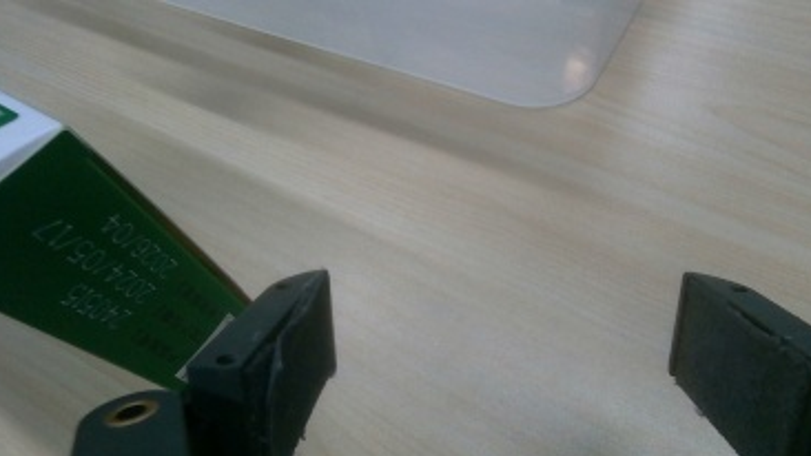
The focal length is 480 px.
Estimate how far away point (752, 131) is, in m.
0.19
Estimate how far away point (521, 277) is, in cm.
16.2
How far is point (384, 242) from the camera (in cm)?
17.3
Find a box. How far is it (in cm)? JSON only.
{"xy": [100, 275], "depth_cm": 8.6}
